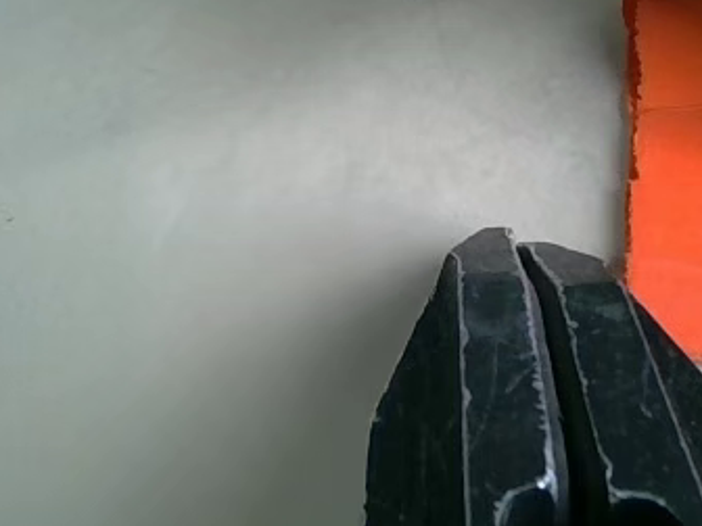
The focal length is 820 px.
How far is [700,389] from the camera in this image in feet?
0.22

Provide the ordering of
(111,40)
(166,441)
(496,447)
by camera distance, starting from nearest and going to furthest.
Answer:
(496,447)
(166,441)
(111,40)

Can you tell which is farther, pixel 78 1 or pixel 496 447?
pixel 78 1

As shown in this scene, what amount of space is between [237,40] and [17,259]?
0.157 feet

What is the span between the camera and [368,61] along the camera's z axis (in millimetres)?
129

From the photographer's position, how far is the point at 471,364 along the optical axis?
6.8 centimetres

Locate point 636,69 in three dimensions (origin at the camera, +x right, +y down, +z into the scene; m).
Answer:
(0.041, -0.028, 0.112)

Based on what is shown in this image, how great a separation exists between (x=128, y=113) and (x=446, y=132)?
2.06 inches

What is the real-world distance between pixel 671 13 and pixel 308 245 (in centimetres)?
6.3

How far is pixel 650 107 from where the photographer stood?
108mm

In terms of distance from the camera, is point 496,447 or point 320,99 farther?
point 320,99

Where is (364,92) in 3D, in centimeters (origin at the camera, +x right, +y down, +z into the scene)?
(0.2, -2.7, 12.7)

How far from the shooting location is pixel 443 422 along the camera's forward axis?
0.07 metres

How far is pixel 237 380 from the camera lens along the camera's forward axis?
10.9 centimetres

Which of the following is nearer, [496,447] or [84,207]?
[496,447]

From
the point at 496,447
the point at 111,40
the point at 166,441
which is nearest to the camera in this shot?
the point at 496,447

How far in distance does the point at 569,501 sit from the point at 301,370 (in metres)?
0.05

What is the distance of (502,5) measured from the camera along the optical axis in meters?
0.13

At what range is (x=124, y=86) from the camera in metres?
0.14

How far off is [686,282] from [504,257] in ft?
0.10

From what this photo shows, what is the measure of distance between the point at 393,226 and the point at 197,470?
0.04 metres

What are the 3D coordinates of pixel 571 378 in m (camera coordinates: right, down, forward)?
(0.018, 0.009, 0.066)

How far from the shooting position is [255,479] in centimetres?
10.2
